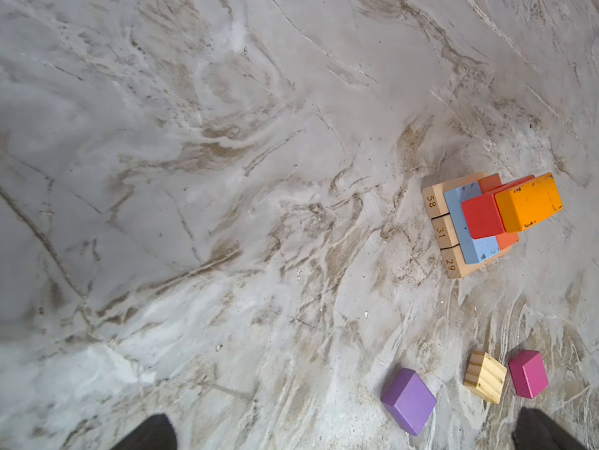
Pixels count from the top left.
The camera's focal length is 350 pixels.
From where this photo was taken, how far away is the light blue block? About 28.4 cm
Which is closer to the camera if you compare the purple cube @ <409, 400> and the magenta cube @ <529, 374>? The purple cube
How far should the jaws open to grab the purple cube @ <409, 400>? About 3.5 cm
